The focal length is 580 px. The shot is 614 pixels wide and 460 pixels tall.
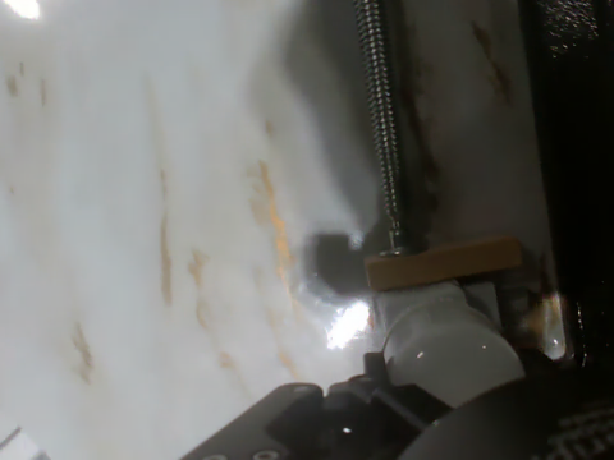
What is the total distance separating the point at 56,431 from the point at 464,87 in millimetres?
287

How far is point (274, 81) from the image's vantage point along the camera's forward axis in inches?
12.07

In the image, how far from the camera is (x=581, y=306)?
0.287 metres

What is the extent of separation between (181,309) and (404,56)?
0.179m

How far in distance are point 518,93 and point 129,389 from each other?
0.260 meters

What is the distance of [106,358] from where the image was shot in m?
0.321

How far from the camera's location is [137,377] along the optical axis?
0.320 meters

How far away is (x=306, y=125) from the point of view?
0.306m

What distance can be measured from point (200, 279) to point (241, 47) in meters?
0.124

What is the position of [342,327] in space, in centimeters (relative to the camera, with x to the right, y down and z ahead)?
(1.9, 5.3, 30.9)

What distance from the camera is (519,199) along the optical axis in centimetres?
29.9

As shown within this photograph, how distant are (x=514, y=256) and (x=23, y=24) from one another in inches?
10.98

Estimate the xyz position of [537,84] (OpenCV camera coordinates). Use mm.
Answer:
(118, -74, 289)

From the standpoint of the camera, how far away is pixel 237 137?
0.310 meters

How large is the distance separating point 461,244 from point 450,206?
0.025 m

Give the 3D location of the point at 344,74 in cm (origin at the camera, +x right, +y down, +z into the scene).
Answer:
(2.0, -8.2, 30.3)

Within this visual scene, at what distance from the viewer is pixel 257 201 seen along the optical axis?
0.310 m

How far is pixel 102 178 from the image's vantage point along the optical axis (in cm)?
31.7
